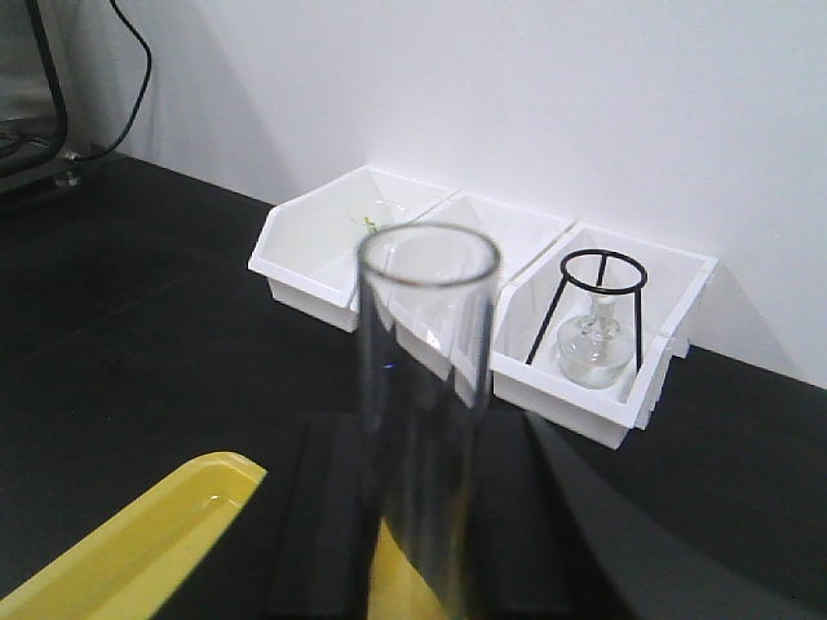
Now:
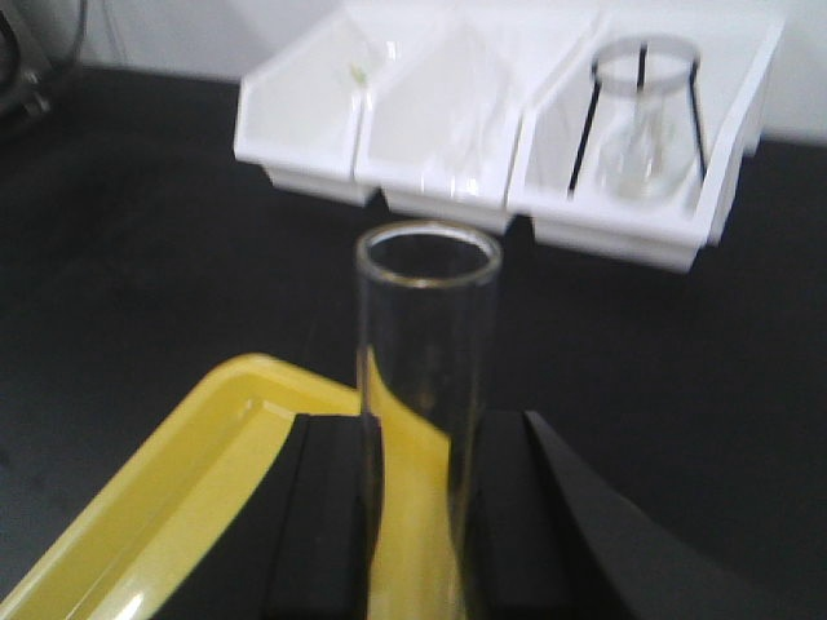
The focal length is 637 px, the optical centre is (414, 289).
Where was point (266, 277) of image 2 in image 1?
[252, 380]
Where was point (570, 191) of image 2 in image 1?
[529, 358]
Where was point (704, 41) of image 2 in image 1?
[654, 259]
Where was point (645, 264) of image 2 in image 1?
[583, 433]
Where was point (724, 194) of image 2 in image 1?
[653, 387]
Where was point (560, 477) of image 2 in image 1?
on the gripper
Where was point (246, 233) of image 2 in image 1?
[240, 336]
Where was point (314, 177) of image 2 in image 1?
[312, 300]
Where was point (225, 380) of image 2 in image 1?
[201, 469]
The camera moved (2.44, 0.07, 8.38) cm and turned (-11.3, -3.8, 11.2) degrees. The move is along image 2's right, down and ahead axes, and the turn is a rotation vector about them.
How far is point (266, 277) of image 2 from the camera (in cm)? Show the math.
In image 1: (252, 380)
Lens distortion: small
Without the rotation = (252, 380) rotated by (11.3, 3.8, -11.2) degrees = (306, 279)
Disparity in x = 306 − 266 = 40 px
Pixels from centre = 306 − 414 = -108 px
Depth = (focal length × move right − pixels from centre × move ahead) / disparity = (637 × 2.44 − (-108) × 8.38) / 40 = (1554.28 − (-905.04)) / 40 = 2459.32 / 40 = 61.5 cm
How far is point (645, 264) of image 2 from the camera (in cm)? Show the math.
In image 1: (583, 433)
Lens distortion: small
Without the rotation = (583, 433) rotated by (11.3, 3.8, -11.2) degrees = (638, 268)
Disparity in x = 638 − 645 = -7 px, too small to triangulate
Depth ≈ 52.7 cm
